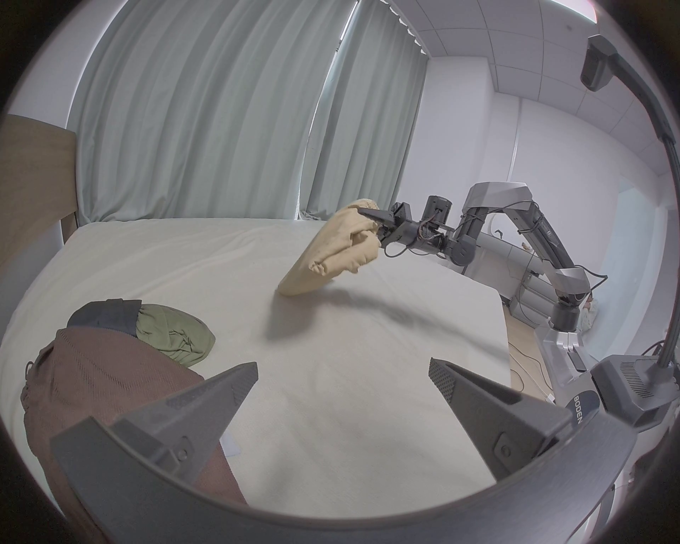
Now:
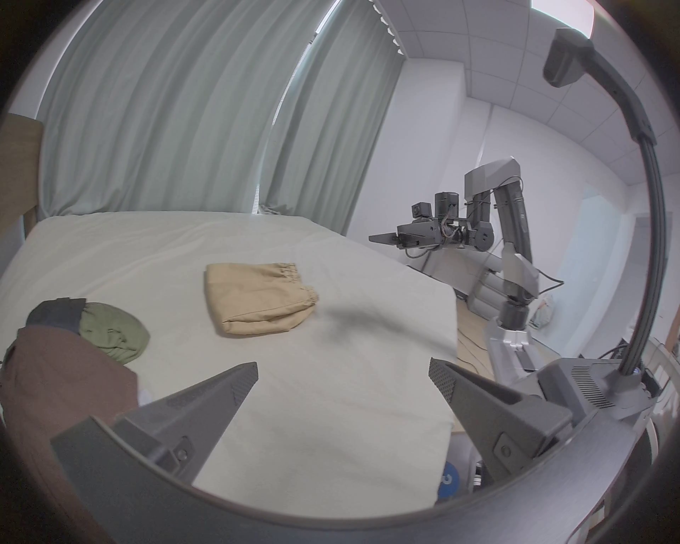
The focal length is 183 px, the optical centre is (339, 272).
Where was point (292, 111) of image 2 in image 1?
[327, 118]
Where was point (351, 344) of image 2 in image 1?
[412, 347]
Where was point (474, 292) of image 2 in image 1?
[517, 296]
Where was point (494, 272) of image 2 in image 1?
[537, 275]
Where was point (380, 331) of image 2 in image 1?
[437, 334]
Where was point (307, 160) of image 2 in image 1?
[345, 166]
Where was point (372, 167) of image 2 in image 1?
[408, 169]
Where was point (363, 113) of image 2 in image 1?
[395, 115]
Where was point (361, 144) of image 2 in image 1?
[395, 147]
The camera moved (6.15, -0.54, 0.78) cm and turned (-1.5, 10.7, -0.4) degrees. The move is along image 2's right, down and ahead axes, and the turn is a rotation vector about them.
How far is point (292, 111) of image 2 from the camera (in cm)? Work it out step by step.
Same point in image 1: (327, 118)
Lens distortion: too large to triangulate
Depth ≈ 104.9 cm
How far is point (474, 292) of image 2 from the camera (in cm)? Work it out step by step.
Same point in image 1: (517, 296)
Lens distortion: too large to triangulate
Depth ≈ 211.0 cm
